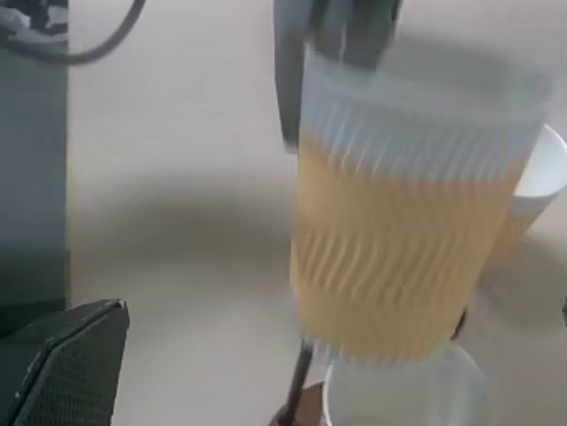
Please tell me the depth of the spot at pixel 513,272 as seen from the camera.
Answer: approx. 41.2 centimetres
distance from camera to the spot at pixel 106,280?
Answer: approx. 38.2 centimetres
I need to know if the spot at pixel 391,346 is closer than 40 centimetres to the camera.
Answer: yep
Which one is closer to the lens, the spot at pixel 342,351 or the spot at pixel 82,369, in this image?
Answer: the spot at pixel 82,369
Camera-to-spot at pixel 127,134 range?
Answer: approx. 45.7 centimetres
